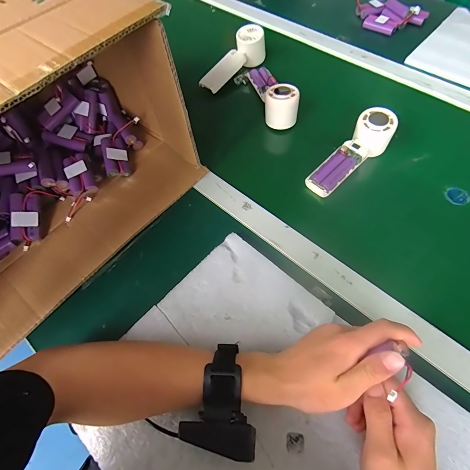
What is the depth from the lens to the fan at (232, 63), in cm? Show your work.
Edge pixels: (262, 28), (213, 94)
Physical span parallel to the image plane: about 16.4 cm
Apparent span = sqrt((262 - 213)^2 + (94 - 28)^2) = 82 px
Focal length: about 290 px
Depth = focal length * physical span / apparent span = 290 * 16.4 / 82 = 58.0 cm
